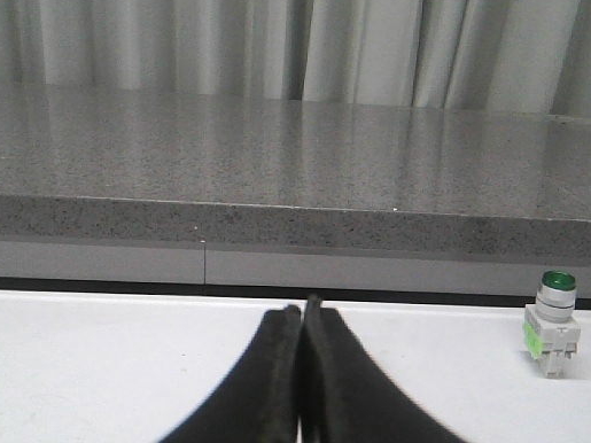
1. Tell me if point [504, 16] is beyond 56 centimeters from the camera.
yes
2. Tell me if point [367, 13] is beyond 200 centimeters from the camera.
no
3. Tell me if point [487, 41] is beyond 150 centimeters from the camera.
no
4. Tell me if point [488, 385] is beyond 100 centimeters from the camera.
no
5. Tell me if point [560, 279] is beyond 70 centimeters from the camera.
no
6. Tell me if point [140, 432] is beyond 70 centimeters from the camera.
no
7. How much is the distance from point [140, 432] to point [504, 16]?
103.8 centimeters
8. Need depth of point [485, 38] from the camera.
108.8 centimeters
